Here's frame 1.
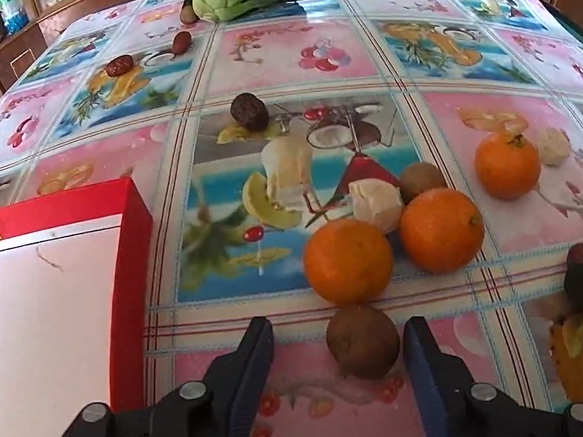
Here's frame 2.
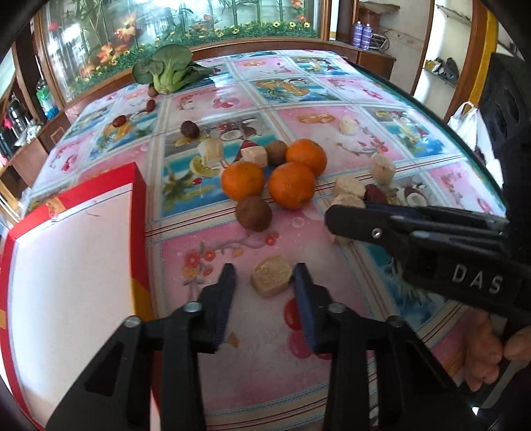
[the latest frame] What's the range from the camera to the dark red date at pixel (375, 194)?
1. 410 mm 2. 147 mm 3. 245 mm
2

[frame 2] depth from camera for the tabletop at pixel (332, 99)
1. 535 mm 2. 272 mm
2

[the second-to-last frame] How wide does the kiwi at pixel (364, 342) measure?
25 mm

